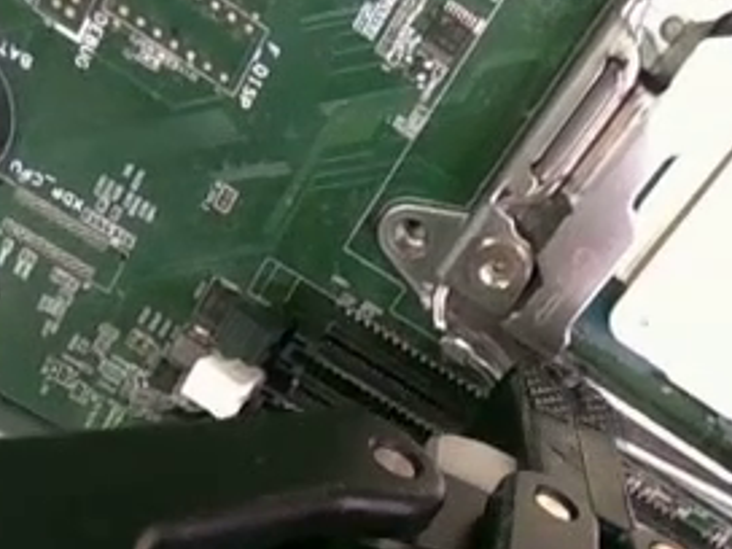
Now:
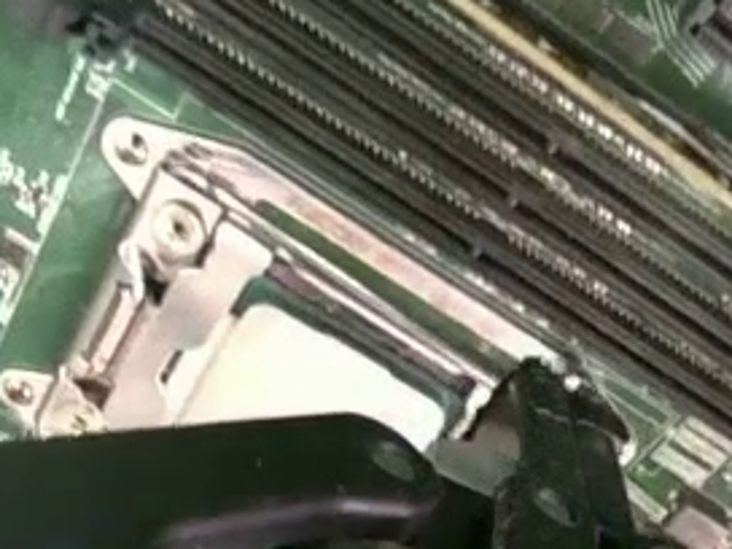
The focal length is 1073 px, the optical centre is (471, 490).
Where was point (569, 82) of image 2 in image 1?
out of view
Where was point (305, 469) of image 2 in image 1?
on the gripper
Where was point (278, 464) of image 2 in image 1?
on the gripper
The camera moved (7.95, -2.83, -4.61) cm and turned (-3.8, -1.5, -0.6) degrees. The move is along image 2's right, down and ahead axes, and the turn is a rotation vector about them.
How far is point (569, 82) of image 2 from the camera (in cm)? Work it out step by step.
Same point in image 1: out of view, so can't triangulate
Depth ≈ 15.4 cm
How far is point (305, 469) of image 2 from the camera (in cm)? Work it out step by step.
Same point in image 1: it moves with the camera, so can't triangulate
Depth ≈ 10.1 cm
